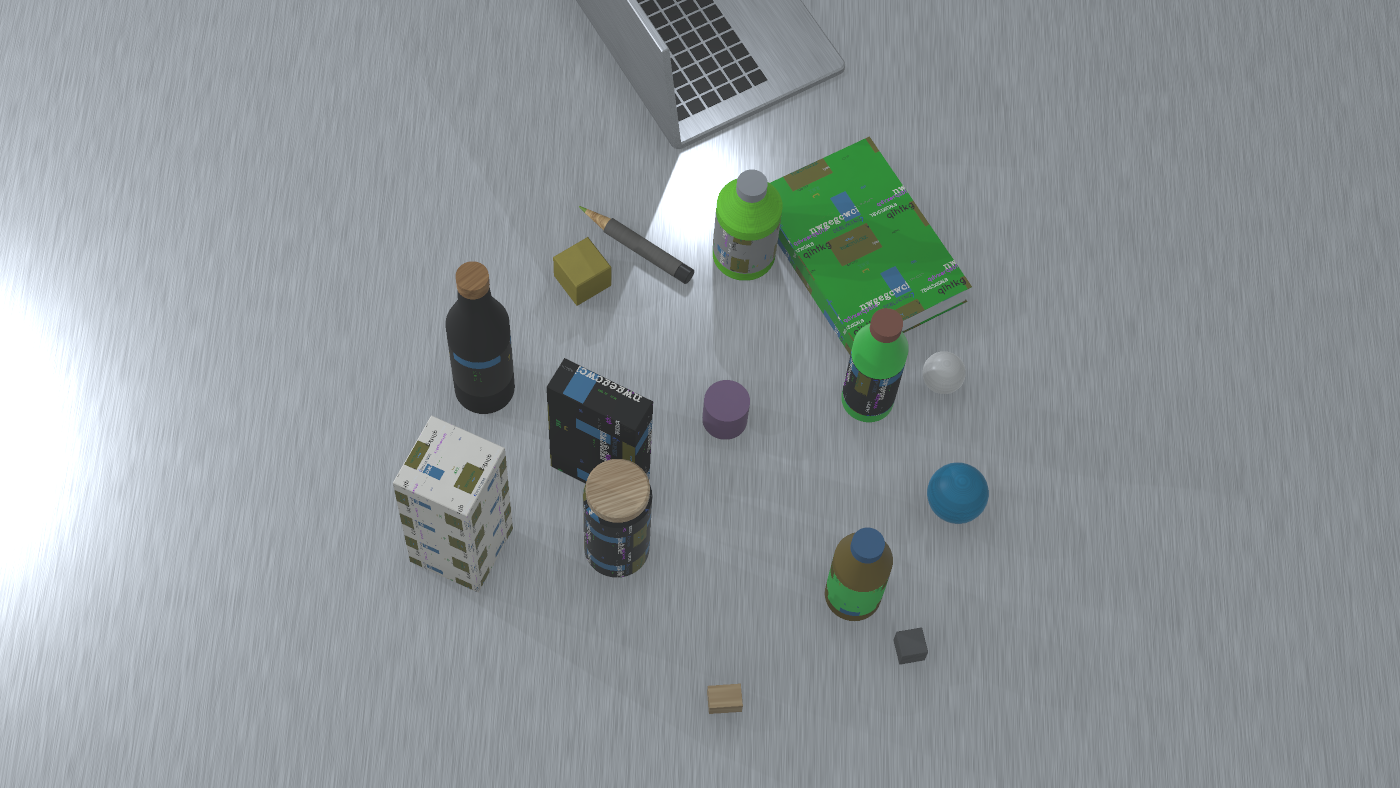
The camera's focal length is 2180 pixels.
please estimate depth for the surface at <744, 174>
In metres, please. Answer in a sentence. The camera is 2.12 m from the surface at <744, 174>.
the depth at the bottle at <875, 367>, in metres? Tell me briefly. Roughly 2.06 m.
From the camera's point of view, is the block at <910, 646> more than 1 m away? Yes.
Depth reading at the surface at <1139, 73>, in metres? Tell me briefly. About 2.36 m from the camera.
what depth is the surface at <856, 610> at
In metres, please. Tell me briefly. 2.05 m or so.
Can you tell how far the surface at <865, 300> is from the camera, in metres? Answer in a sentence. It's 2.19 m away.
